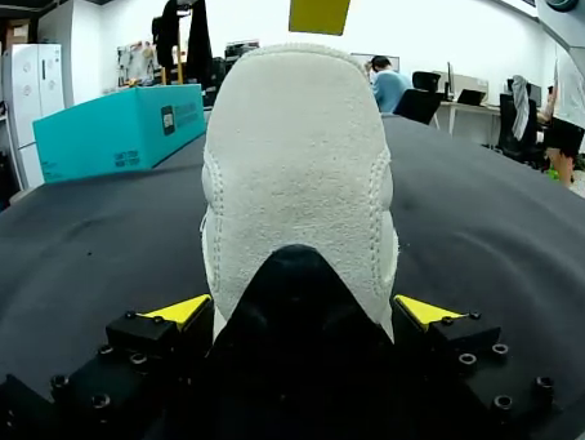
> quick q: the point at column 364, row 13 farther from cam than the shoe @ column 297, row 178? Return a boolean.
true
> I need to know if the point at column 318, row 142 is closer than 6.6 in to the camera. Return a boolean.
true
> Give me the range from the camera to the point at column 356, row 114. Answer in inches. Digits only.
2.9
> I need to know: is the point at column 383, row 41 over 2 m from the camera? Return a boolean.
true
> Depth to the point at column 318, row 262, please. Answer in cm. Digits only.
7.4
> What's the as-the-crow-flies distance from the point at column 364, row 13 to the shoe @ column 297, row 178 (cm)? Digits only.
342.3
